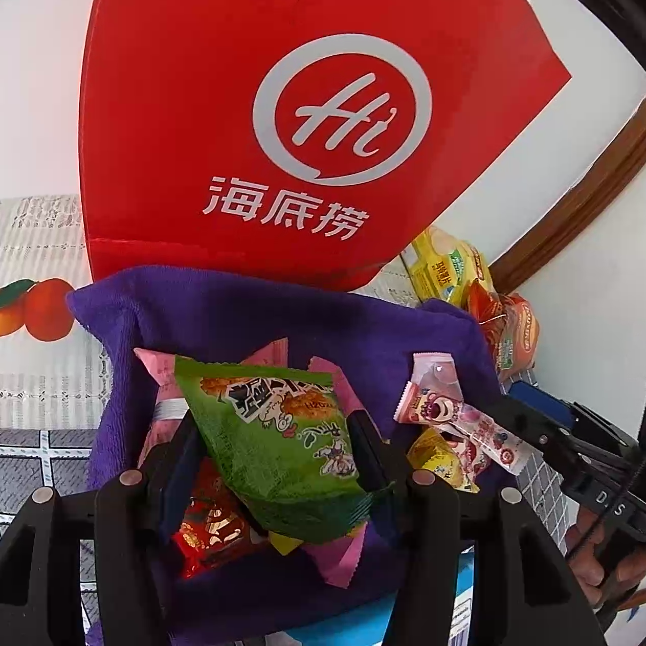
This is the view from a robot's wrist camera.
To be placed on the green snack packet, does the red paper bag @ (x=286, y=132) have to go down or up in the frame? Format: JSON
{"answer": "down"}
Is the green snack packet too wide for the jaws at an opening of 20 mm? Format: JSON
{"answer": true}
